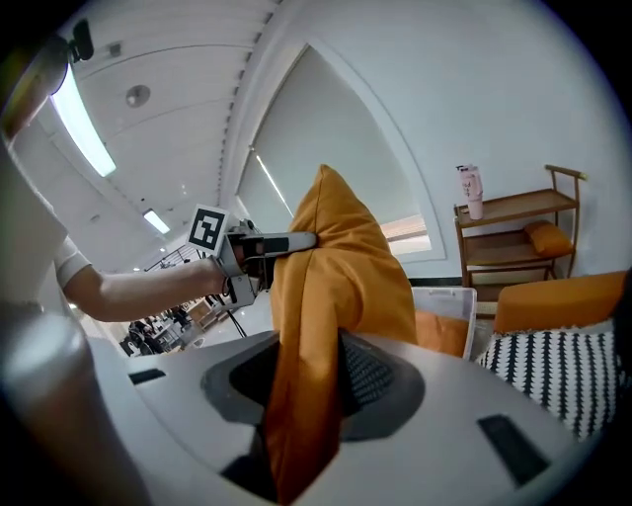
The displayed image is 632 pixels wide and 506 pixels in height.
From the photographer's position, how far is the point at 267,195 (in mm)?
2385

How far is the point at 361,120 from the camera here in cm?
90.0

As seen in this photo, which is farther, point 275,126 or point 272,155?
point 272,155

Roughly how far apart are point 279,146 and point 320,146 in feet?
2.103

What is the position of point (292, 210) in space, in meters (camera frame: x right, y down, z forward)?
(-0.341, -0.647, 2.135)

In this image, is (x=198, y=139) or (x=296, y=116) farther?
(x=198, y=139)

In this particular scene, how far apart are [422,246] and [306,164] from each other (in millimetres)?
1413

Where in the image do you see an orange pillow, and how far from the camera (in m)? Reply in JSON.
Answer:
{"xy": [439, 331], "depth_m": 0.662}

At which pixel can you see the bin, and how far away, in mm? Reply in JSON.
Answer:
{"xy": [443, 307], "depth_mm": 752}

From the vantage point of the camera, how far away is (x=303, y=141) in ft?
4.432

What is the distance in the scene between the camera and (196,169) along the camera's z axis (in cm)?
194.5

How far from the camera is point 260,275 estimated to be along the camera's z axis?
22.6cm

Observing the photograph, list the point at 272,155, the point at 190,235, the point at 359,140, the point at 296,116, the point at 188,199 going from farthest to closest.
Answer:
1. the point at 188,199
2. the point at 272,155
3. the point at 296,116
4. the point at 359,140
5. the point at 190,235

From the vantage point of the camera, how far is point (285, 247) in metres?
0.197

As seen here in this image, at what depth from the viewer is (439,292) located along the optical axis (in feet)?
2.531

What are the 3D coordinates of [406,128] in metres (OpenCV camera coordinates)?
(0.563, -0.787, 0.684)

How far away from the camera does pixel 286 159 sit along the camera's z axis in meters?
1.644

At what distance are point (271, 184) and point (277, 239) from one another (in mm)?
2313

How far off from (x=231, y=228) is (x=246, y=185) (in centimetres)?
310.8
